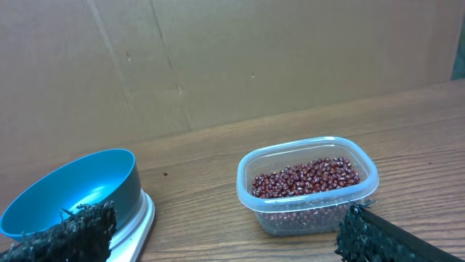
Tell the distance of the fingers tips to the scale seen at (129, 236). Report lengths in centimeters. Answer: 27.9 cm
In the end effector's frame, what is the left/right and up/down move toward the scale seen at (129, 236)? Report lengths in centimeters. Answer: Left by 13.6 cm; down by 18.9 cm
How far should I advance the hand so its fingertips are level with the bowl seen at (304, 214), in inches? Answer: 4.8 in
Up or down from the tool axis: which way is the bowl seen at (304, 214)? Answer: Down
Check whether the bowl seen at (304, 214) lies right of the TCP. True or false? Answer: True
